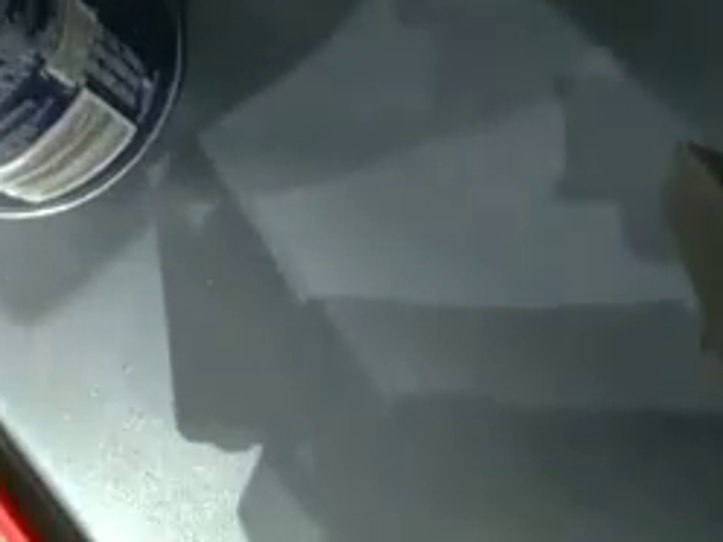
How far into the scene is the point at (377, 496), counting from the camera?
Approximately 19.5 centimetres.
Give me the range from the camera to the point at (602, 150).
Approximately 20.3 centimetres.
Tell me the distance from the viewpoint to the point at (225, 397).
Approximately 19.8 centimetres.
